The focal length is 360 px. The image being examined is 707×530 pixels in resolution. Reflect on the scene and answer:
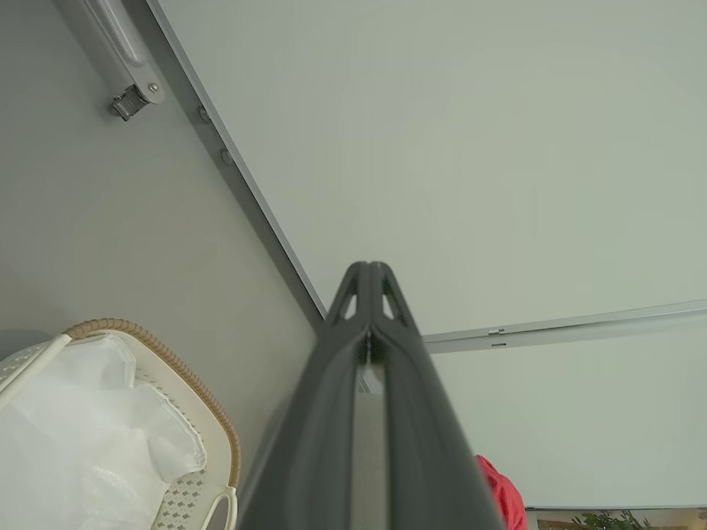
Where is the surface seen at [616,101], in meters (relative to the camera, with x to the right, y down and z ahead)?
(0.442, -0.276, 0.587)

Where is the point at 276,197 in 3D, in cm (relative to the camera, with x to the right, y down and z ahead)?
(-17.4, -15.4, 82.6)

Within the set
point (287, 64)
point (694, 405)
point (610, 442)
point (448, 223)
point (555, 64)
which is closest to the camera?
point (555, 64)

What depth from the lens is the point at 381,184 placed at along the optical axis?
76.5cm

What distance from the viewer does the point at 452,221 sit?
0.781 meters

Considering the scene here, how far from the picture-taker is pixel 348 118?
2.313 ft

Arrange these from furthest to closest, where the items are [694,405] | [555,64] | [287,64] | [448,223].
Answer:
[694,405]
[448,223]
[287,64]
[555,64]

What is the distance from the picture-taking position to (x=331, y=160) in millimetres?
757

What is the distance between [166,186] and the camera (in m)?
0.692

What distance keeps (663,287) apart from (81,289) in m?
1.108

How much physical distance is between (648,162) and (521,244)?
26.3 centimetres

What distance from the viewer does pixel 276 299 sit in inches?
37.14

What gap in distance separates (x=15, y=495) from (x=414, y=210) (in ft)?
2.431

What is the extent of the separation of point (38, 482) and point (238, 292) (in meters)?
0.500

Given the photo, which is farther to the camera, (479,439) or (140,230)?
(479,439)

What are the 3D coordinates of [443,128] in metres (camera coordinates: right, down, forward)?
(0.172, -0.258, 0.681)

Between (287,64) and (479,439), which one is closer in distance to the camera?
(287,64)

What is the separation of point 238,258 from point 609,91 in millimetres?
787

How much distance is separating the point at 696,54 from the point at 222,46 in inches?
31.22

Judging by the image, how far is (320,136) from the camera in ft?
2.403

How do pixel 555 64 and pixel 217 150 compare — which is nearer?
pixel 555 64

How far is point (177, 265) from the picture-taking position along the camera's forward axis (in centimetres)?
67.2

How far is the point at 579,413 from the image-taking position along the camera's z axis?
101.6 centimetres
